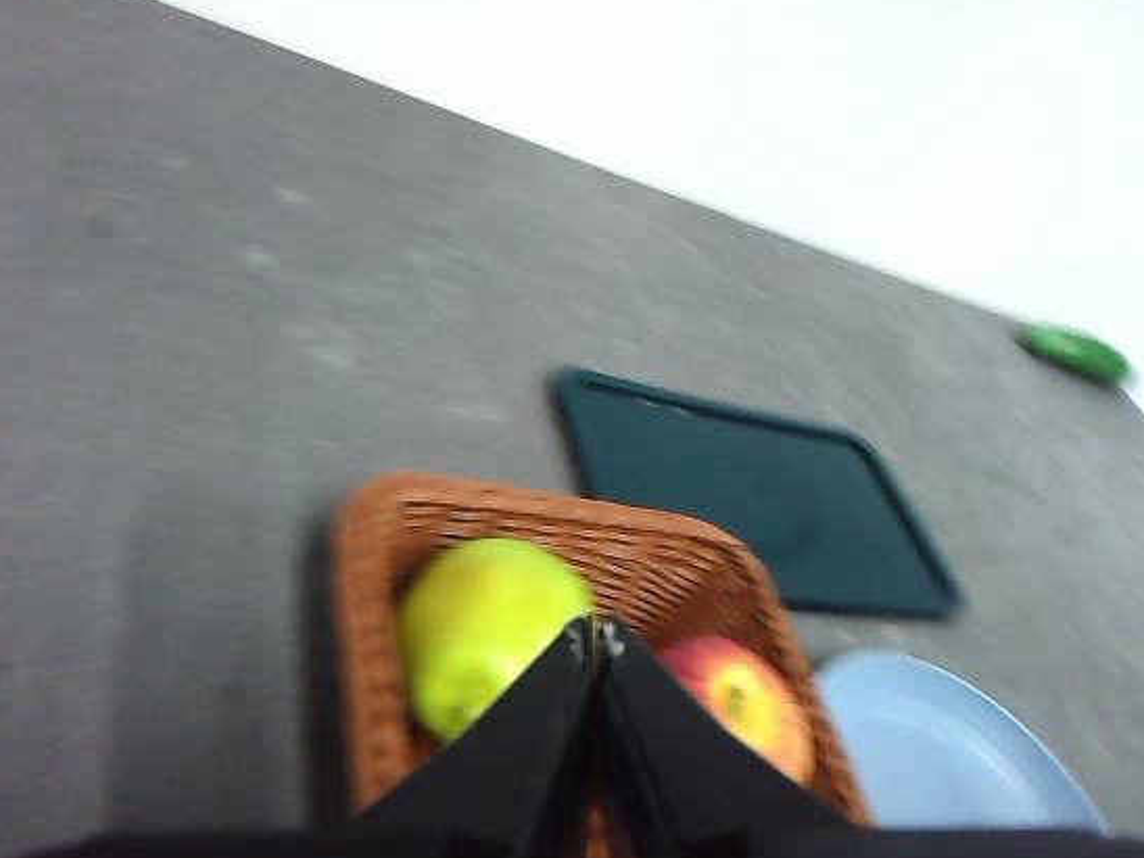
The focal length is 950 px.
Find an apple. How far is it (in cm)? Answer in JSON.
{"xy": [746, 702], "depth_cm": 33.7}
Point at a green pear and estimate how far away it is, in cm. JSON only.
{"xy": [481, 618], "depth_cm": 31.2}
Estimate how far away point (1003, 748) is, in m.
0.52
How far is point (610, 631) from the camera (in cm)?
12.5
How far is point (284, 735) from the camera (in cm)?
33.5
